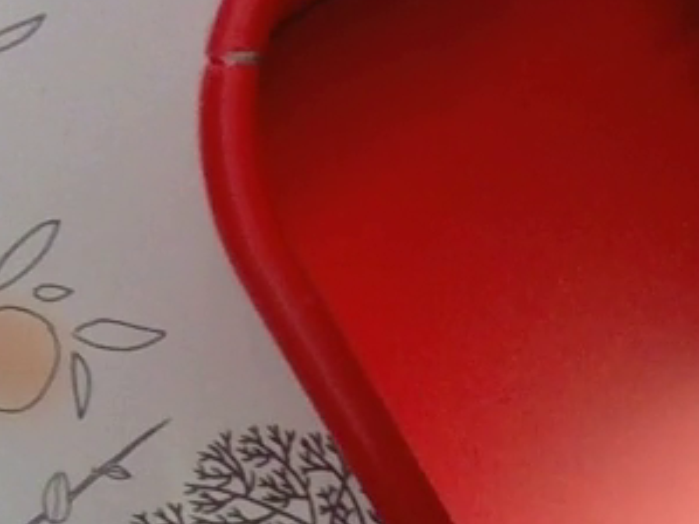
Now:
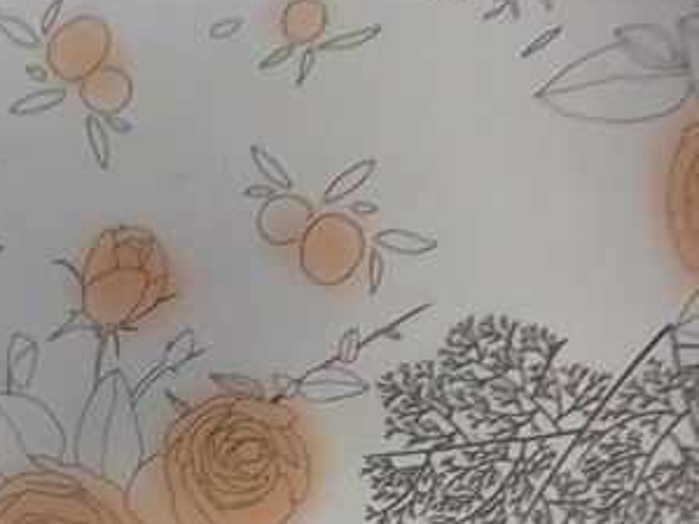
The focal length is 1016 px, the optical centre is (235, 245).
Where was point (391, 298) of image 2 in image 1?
[109, 420]
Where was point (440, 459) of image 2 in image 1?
out of view
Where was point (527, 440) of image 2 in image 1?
out of view
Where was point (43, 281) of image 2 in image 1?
out of view
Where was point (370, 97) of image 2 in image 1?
[41, 124]
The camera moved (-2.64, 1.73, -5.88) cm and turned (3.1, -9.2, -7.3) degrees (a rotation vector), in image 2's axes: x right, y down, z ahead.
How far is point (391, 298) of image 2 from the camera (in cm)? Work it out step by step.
Same point in image 1: (109, 420)
Lens distortion: small
Without the rotation = (109, 420) rotated by (-3.1, 9.2, 7.3) degrees = (247, 468)
Parallax in y = 468 - 298 = 170 px
Pixels from centre = 468 - 245 = 223 px
Depth = (focal length · move down - pixels from centre · move ahead) / parallax = (1016 · 1.73 - 223 · (-5.88)) / 170 = (1757.68 - (-1311.24)) / 170 = 3068.92 / 170 = 18.1 cm
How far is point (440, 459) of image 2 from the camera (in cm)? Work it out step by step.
Same point in image 1: out of view, so can't triangulate
Depth ≈ 17.7 cm
